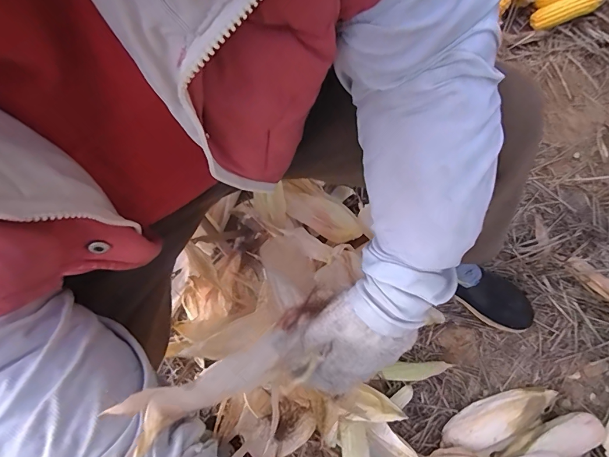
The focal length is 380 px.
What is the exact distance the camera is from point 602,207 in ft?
2.605

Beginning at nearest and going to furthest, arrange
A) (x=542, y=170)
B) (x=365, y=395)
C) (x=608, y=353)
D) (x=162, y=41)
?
(x=162, y=41) → (x=365, y=395) → (x=608, y=353) → (x=542, y=170)

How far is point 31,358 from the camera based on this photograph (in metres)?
0.284

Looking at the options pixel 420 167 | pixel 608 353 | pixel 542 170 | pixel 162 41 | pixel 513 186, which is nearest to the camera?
pixel 162 41

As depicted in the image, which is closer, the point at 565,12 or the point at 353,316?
the point at 353,316

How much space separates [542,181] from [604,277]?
0.810 ft

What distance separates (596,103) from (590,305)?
1.596 ft

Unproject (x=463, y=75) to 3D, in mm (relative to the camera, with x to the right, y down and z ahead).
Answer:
(122, -116, 291)

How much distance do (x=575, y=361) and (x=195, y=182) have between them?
779 millimetres

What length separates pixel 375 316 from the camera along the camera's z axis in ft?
1.100

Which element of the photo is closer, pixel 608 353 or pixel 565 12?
pixel 608 353

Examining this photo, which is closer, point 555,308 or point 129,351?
point 129,351

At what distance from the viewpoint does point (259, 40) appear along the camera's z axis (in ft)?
0.725

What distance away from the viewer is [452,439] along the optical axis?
27.18 inches

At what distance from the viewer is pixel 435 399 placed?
73.8 cm

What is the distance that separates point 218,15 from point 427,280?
252 millimetres

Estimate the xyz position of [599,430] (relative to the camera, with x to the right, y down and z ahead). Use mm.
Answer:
(547, 373, 653)

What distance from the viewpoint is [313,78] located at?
273 millimetres

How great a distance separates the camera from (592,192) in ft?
2.663

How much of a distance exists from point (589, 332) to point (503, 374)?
0.184m

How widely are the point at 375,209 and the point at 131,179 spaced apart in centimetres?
20.1

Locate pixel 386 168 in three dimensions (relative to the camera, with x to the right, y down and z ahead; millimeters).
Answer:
(72, -52, 332)

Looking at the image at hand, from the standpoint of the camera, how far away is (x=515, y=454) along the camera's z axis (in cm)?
62.3
